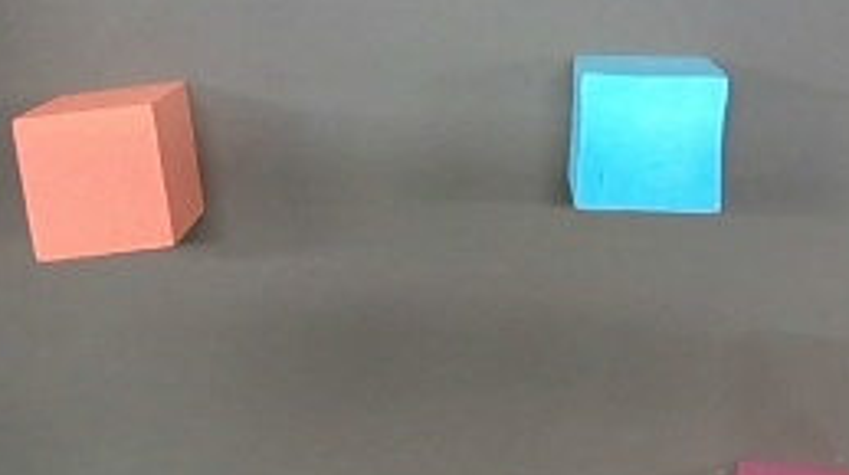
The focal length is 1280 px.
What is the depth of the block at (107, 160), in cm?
53.8
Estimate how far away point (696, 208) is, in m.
0.533
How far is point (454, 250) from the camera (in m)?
0.597
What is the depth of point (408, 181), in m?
0.592
